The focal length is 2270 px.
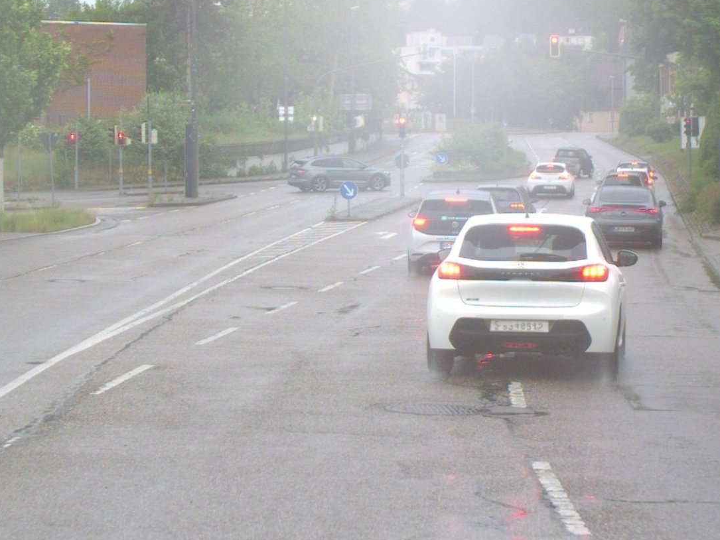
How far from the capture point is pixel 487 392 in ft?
60.1

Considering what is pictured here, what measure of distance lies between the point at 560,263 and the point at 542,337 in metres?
0.65

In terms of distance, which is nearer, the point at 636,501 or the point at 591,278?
the point at 636,501

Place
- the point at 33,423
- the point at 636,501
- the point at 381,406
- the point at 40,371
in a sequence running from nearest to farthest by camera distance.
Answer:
1. the point at 636,501
2. the point at 33,423
3. the point at 381,406
4. the point at 40,371

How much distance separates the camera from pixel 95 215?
66169 millimetres

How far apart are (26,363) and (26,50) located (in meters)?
43.0

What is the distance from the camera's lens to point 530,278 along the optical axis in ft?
63.0

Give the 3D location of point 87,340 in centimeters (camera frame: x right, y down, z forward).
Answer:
(-277, 71, 2306)

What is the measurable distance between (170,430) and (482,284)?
4992 millimetres

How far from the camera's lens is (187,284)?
3489 centimetres

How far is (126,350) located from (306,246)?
88.9 feet

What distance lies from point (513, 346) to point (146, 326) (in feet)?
24.3

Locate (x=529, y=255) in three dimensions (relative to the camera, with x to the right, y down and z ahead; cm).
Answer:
(143, -12, 1919)

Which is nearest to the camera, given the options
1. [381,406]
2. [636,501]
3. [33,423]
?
[636,501]

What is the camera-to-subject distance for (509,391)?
19116 mm

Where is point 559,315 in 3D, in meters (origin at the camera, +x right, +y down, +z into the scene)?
(1.67, 0.38, 19.12)

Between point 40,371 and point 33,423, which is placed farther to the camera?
point 40,371

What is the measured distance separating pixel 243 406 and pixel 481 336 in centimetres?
329

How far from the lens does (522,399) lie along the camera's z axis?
17503mm

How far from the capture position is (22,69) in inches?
2446

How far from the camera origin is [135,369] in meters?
19.4

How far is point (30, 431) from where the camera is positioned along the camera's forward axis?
1458cm
